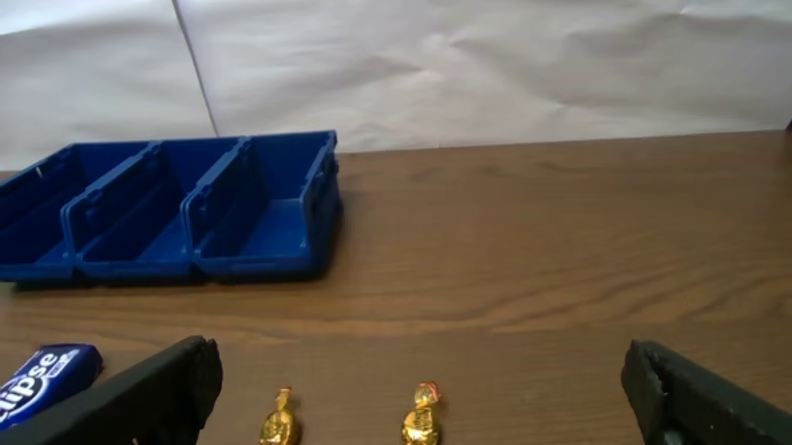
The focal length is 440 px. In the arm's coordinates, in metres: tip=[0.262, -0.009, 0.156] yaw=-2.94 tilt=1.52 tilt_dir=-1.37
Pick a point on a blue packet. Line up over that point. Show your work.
Blue packet: pixel (58, 373)
Going straight down, the gripper lands: below the image
Offset right in the image ≈ -0.249 m
Offset up in the image ≈ 0.112 m
Image right, in the arm's axes = (cos(yaw), sin(yaw)) = (cos(-2.94), sin(-2.94)) = (-0.980, -0.200)
Image up, in the arm's axes = (-sin(yaw), cos(yaw)) = (0.200, -0.980)
Move = offset right × image right + offset up × image up = -0.249 × (-0.980, -0.200) + 0.112 × (0.200, -0.980) = (0.266, -0.060) m
New position = tip + move = (0.262, -0.009) + (0.266, -0.060) = (0.528, -0.069) m
Length of the move = √(0.266² + (-0.060)²) = 0.273 m
Lined up to begin with (within 0.02 m)? 0.273 ≥ 0.02, so no
